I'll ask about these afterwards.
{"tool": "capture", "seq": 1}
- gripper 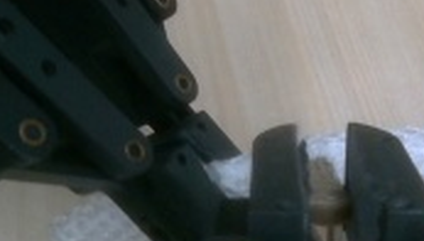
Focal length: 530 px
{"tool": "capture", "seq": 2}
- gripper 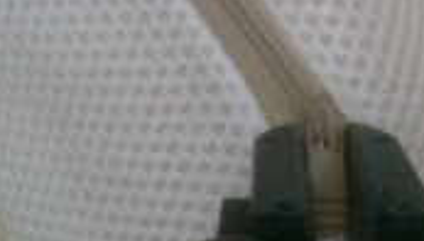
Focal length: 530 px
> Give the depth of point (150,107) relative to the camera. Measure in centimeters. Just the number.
10.6
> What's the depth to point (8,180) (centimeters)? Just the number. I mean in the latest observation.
13.4
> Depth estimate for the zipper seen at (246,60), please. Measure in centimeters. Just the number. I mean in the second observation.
10.3
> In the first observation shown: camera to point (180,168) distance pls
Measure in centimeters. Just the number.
12.3
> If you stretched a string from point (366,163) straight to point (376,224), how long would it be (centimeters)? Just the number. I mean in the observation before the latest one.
1.2
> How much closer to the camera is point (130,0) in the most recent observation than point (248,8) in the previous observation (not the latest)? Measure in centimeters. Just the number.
9.9
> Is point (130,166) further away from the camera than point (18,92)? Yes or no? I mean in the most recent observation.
No.
